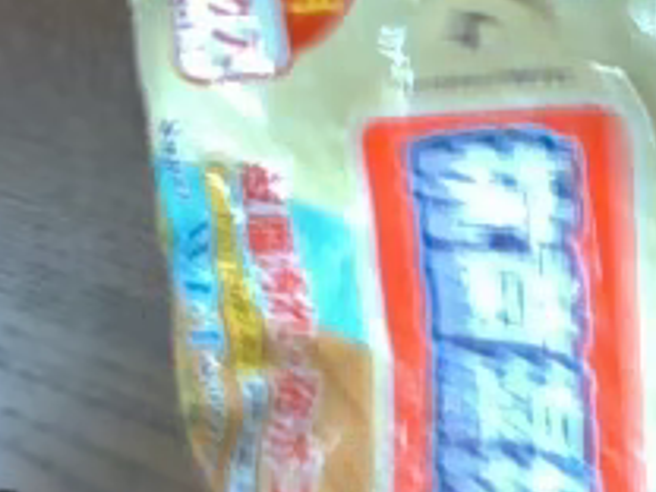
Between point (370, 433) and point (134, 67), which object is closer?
point (370, 433)

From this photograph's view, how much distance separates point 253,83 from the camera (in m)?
0.14

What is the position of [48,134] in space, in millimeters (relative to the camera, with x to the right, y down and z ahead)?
(-51, -22, 207)

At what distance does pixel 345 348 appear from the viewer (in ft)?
0.46

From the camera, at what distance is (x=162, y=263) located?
0.20 m

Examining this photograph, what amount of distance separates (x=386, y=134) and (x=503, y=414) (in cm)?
3.9

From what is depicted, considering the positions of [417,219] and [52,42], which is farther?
[52,42]

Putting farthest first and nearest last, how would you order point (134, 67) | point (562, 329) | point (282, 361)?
point (134, 67) > point (282, 361) > point (562, 329)

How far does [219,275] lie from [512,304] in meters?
0.04

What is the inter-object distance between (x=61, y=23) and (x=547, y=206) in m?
0.12

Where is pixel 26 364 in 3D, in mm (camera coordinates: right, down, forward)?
(-57, 23, 218)

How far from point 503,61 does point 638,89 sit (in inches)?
0.68

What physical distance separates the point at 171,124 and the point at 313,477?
0.05 meters

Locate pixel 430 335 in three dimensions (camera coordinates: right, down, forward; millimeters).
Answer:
(14, 12, 134)

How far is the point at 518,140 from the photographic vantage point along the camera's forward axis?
0.12 meters

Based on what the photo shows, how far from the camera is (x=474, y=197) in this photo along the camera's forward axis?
0.420 ft

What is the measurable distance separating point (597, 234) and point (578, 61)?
21 millimetres

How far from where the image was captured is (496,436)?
0.434 feet

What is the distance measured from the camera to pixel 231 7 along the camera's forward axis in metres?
0.14

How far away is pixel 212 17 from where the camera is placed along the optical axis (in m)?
0.14

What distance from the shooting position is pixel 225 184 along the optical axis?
0.480 feet

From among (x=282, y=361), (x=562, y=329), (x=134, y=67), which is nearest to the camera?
(x=562, y=329)
